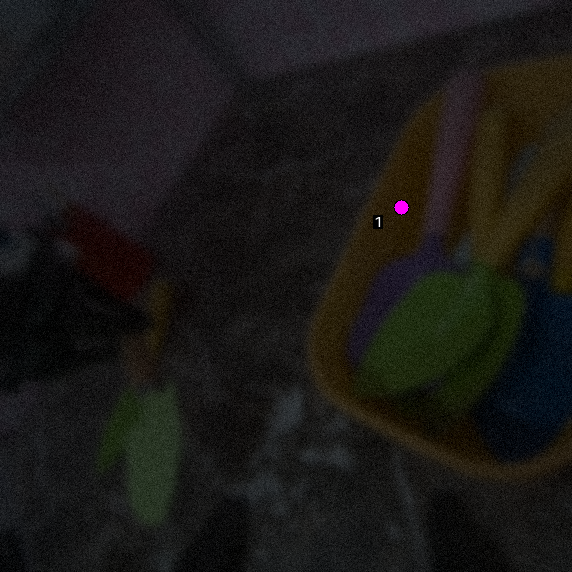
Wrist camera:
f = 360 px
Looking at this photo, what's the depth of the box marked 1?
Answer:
It's about 0.282 meters away.
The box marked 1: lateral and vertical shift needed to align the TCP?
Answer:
0.052 meters right and 0.027 meters up to line up with the box marked 1.
